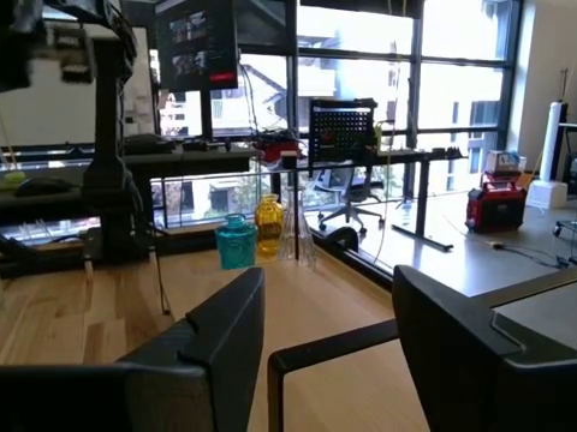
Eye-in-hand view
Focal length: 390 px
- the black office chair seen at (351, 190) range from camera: 11.8 ft
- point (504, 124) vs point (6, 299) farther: point (504, 124)
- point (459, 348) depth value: 0.2 ft
